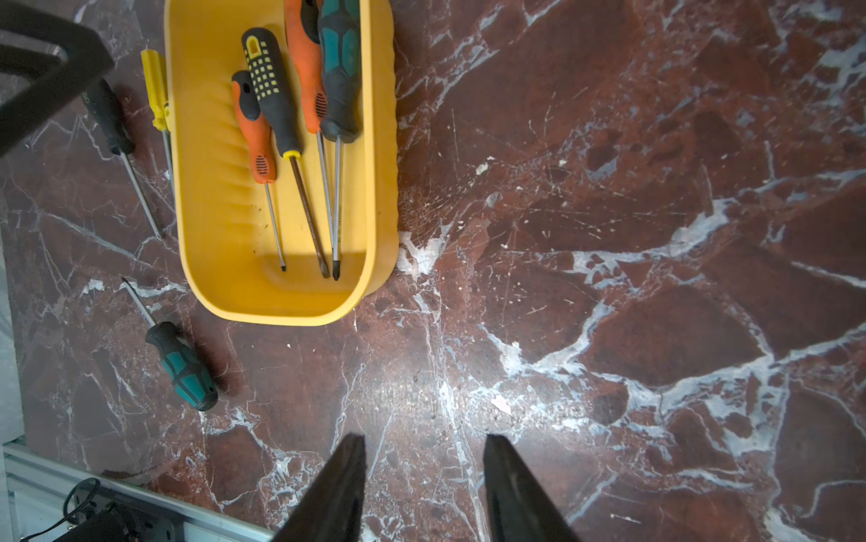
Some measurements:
1. Which way, right or left, is the correct direction to pan the camera to centre the orange screwdriver at 251,119?
left
2. Which of the teal-handled screwdriver at 187,371 or the orange screwdriver at 251,119 survives longer if the picture is cropped downward from its top?
the teal-handled screwdriver
3. If a horizontal line swept up the image from its bottom edge, which would it touch first, the teal-handled screwdriver at 187,371 or the orange screwdriver at 251,119?
the teal-handled screwdriver
